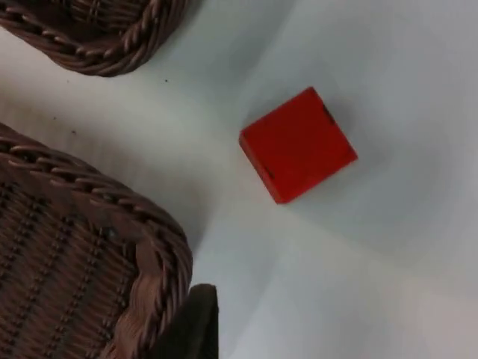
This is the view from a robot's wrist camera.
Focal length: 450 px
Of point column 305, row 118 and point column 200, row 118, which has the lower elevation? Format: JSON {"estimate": "point column 200, row 118"}
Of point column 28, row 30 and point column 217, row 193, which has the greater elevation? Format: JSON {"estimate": "point column 28, row 30"}
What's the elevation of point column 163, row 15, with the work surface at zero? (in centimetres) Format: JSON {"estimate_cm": 6.7}
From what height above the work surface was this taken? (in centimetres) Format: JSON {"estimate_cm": 30.5}
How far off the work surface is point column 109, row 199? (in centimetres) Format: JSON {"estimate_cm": 6.2}
